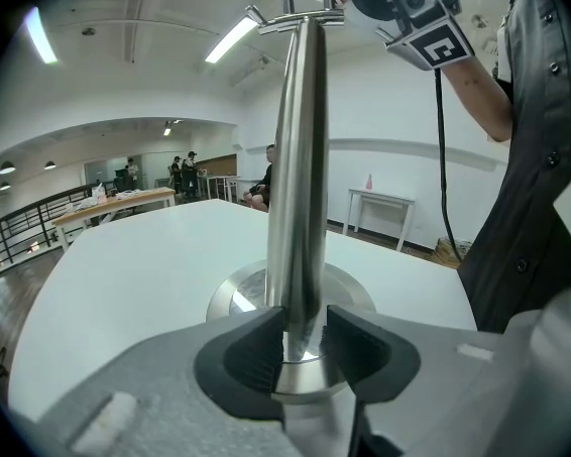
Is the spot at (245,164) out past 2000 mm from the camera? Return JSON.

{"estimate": true}

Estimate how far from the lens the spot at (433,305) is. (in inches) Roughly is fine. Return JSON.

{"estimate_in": 5}

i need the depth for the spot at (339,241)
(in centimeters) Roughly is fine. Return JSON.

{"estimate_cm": 30}

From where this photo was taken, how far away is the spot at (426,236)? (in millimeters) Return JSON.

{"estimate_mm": 1711}

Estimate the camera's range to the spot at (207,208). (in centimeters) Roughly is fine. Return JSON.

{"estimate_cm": 56}

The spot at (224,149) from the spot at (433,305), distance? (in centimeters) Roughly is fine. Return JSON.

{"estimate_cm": 542}

